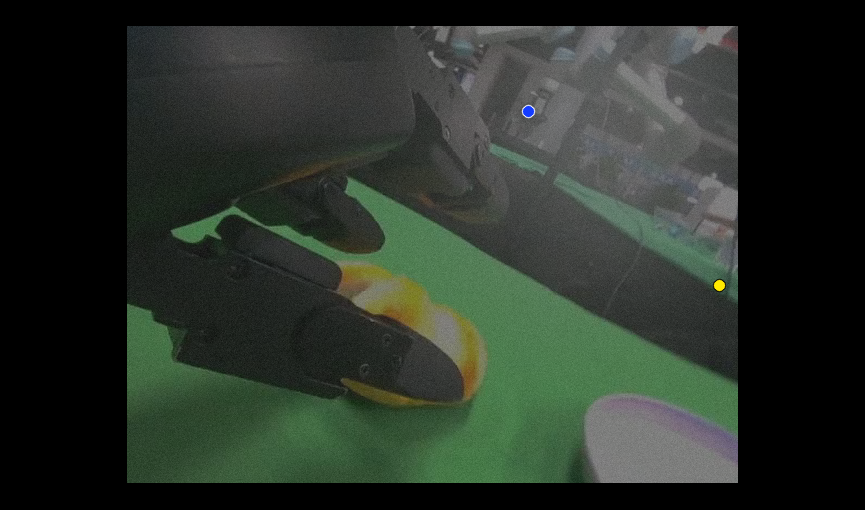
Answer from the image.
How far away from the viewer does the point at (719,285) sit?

~0.843 m

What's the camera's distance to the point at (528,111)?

~1.624 m

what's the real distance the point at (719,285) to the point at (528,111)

~1.004 m

